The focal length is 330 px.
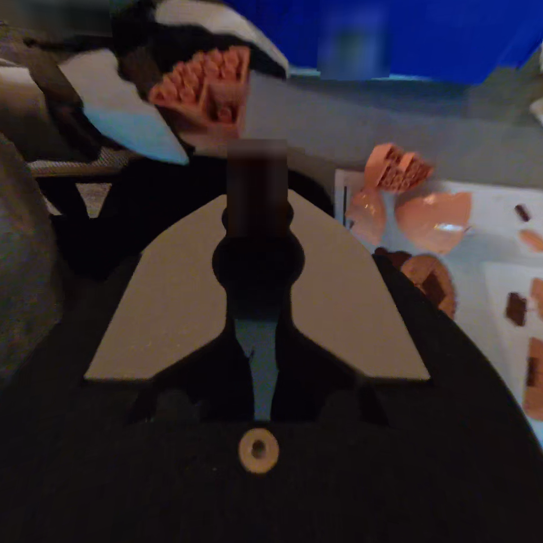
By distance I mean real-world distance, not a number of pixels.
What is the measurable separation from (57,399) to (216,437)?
0.031 metres

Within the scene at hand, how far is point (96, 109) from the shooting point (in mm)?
136

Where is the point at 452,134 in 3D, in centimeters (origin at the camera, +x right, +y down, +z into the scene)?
(16.9, -13.0, 29.7)

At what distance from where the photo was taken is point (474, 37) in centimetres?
25.5

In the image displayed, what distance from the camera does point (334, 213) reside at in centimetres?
27.1

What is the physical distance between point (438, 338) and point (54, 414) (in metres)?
0.075

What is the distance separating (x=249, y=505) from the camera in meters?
0.049

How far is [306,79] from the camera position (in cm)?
31.3

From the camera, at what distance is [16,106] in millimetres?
216

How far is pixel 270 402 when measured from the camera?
9.16 inches

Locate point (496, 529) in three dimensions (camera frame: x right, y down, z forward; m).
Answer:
(0.028, 0.032, 0.048)

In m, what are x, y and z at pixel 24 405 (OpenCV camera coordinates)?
(-0.044, 0.023, 0.061)

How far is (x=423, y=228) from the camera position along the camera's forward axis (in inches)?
10.02

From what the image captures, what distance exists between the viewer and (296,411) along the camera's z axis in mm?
231
